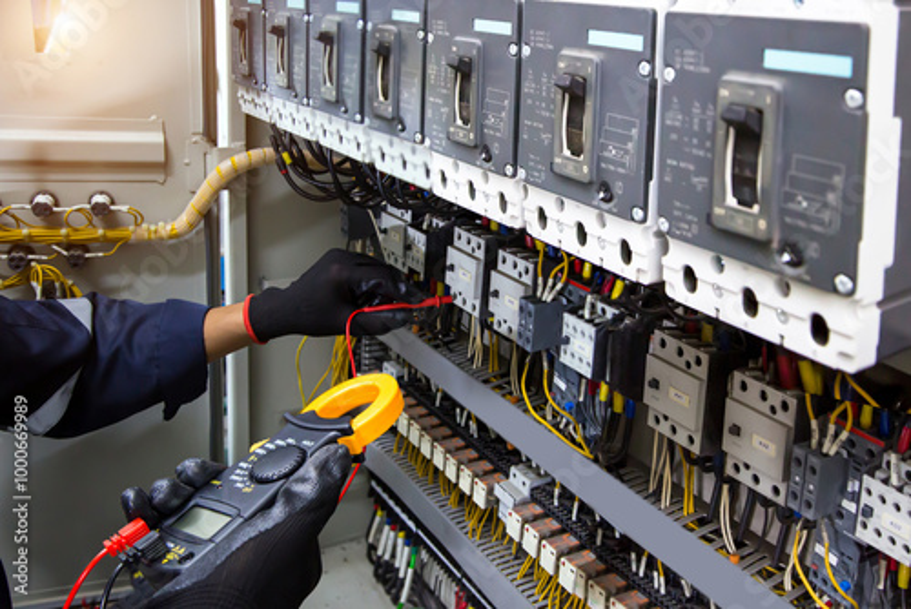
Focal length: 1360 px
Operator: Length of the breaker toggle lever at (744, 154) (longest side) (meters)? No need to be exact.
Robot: around 0.05 meters
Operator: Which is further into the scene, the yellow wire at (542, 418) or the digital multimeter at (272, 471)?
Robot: the yellow wire
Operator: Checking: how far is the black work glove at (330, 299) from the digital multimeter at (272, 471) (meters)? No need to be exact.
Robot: around 0.19 meters
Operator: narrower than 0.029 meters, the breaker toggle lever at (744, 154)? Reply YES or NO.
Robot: YES
